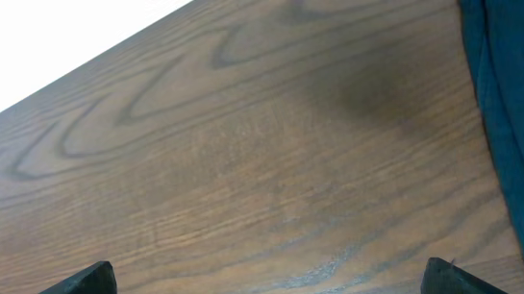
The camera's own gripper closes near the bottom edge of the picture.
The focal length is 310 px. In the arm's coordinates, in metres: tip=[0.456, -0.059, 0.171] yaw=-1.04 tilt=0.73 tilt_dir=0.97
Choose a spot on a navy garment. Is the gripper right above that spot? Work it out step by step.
Navy garment: at (520, 32)
Where the gripper would land: (342, 258)
Error right in the image ≈ 0.142 m
Error up in the image ≈ 0.168 m
Image right, in the arm's axes = (cos(yaw), sin(yaw)) = (cos(-1.04), sin(-1.04)) = (0.506, -0.862)
Image up, in the arm's axes = (-sin(yaw), cos(yaw)) = (0.862, 0.506)
Move = error right × image right + error up × image up = 0.142 × (0.506, -0.862) + 0.168 × (0.862, 0.506) = (0.217, -0.037) m
Goal = tip + move = (0.456, -0.059) + (0.217, -0.037) = (0.673, -0.096) m
Distance to move = √(0.217² + (-0.037)²) = 0.220 m
Lined up (within 0.02 m)? 0.220 ≥ 0.02, so no
